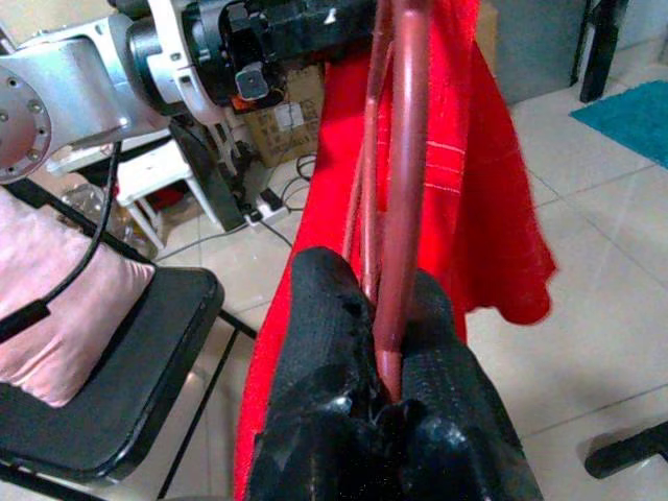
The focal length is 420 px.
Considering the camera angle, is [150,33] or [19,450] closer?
[150,33]

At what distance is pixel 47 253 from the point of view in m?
0.686

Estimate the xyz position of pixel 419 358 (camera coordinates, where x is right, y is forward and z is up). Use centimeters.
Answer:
(1.3, 6.2, -1.7)

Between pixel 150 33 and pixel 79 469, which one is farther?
pixel 79 469

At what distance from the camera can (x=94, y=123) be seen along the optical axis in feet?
0.766

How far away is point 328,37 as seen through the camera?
194 millimetres

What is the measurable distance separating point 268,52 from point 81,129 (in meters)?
0.116

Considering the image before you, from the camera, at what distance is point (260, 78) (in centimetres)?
20.9

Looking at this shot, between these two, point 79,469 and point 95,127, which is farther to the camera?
point 79,469

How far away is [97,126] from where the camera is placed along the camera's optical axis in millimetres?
235

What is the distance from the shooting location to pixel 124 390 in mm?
680

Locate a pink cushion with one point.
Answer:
(41, 324)

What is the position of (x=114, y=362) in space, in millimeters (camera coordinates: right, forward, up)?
(-377, 724, -203)

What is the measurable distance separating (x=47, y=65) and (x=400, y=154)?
0.233 m

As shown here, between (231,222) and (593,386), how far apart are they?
1104 millimetres

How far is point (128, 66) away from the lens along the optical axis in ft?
0.743

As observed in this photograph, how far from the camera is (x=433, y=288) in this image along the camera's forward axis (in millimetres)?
77

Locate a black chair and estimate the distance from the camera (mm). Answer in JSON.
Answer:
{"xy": [104, 375], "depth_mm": 714}

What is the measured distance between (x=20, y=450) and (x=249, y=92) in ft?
2.495
